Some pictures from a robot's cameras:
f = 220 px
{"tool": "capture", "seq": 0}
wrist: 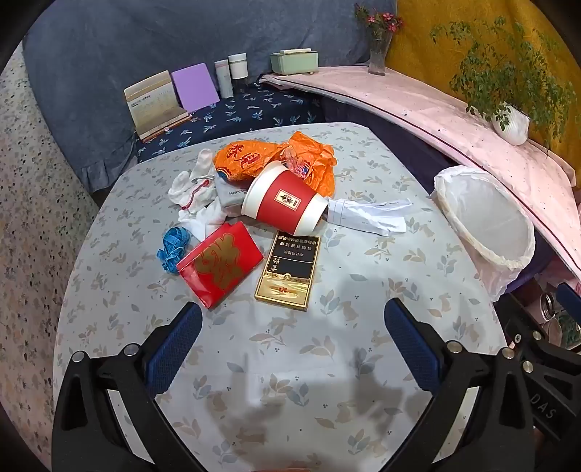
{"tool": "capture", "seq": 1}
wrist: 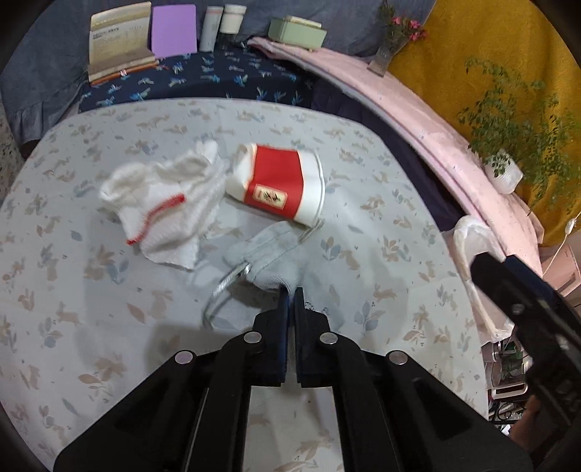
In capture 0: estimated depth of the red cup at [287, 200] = 250 millimetres.
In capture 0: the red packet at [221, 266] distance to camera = 233 millimetres.
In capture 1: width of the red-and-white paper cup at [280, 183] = 85 millimetres.
